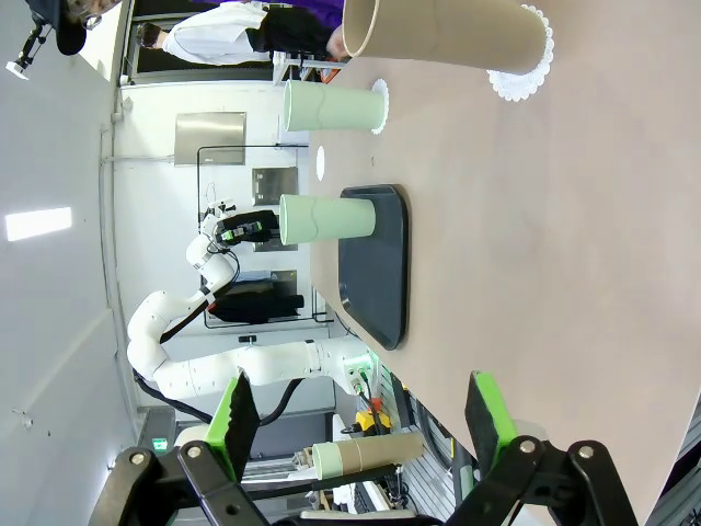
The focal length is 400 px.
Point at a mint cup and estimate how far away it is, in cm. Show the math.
Pixel: (310, 218)
Opposite edges: (279, 219), (375, 219)
Span in the image = 375 - 279 = 96 px
Physical span ≈ 16.3 cm
Distance from the camera = focal length × physical span / span in the image = 400 × 16.3 / 96 = 67.9 cm
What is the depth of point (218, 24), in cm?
193.6
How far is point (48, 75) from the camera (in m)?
2.016
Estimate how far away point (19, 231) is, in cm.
192.1
